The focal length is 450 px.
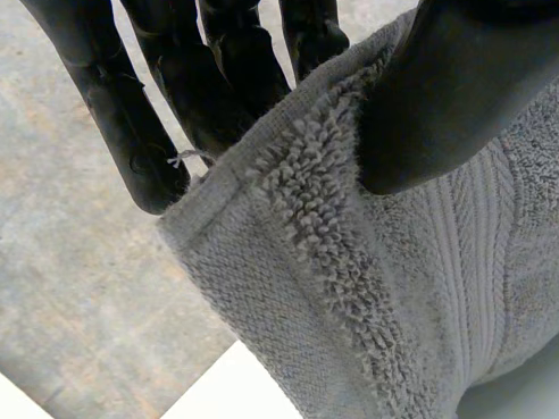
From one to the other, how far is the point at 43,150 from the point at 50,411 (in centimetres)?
36.5

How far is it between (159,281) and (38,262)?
0.167 metres

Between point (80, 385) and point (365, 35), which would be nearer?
point (80, 385)

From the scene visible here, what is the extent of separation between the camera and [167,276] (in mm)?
681

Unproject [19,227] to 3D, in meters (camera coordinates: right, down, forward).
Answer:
(-0.356, 0.025, 0.618)

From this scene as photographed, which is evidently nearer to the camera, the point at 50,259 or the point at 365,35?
the point at 50,259

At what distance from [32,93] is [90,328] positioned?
1.119 ft

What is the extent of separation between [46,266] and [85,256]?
5.3 cm

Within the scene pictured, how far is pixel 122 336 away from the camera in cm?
66.1

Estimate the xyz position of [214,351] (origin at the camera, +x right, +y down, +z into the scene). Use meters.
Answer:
(-0.102, 0.222, 0.703)

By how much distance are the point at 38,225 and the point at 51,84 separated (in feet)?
0.652

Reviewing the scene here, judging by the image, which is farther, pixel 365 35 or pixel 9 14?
pixel 365 35

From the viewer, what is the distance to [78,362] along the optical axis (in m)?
0.642

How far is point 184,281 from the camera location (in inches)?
27.14

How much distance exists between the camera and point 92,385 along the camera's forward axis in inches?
25.49

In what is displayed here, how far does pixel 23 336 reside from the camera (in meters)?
0.620

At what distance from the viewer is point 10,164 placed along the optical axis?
2.018 feet

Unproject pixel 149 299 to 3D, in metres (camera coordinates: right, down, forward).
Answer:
(-0.194, 0.134, 0.673)

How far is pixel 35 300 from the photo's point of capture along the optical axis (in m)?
0.625

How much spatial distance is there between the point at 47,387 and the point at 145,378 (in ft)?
0.433

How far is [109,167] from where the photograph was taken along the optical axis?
25.76 inches
